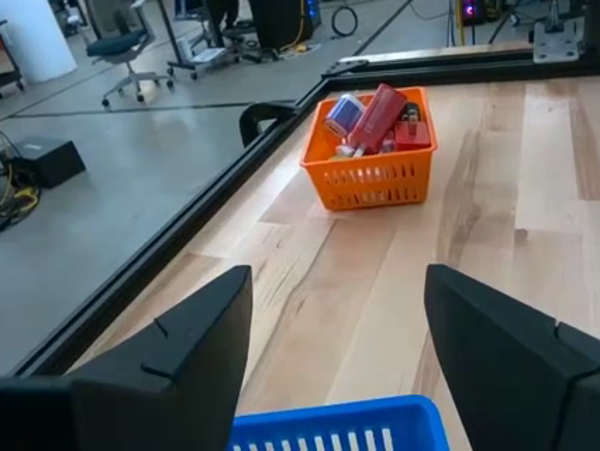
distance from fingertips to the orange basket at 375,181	28.4 centimeters
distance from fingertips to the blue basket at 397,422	10.6 centimeters
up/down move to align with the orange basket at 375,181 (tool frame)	down: 6.0 centimeters
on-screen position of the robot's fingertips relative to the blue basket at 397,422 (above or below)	above
